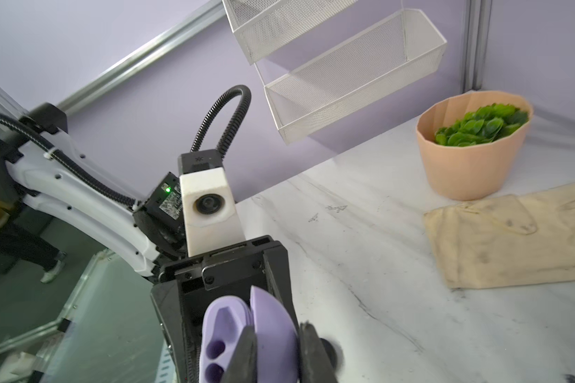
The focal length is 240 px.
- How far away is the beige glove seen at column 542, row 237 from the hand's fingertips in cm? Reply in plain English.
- approx 42.5 centimetres
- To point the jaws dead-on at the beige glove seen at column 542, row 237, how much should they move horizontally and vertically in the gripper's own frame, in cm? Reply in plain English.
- Move the gripper 36.4 centimetres right and 9.6 centimetres down.
